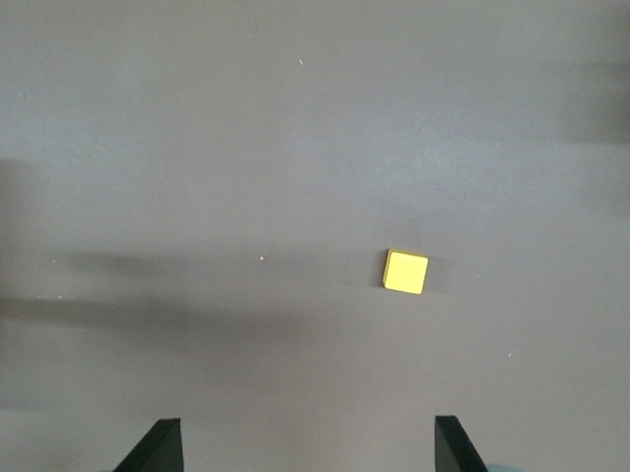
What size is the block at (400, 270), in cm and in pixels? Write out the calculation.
Real size ≈ 5.7 cm
Edges: (383, 267), (425, 276)
Size in the image = √((425 − 383)² + (276 − 267)²) = 43 px
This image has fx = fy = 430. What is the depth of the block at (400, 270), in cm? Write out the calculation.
Distance from the camera = focal length × real size / size in the image = 430 × 5.7 / 43 = 57.0 cm
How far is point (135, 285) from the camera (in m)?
0.638
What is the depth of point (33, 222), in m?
0.628
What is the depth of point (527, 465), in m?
0.662
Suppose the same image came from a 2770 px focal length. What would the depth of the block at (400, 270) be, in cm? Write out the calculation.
Distance from the camera = focal length × real size / size in the image = 2770 × 5.7 / 43 = 367.2 cm
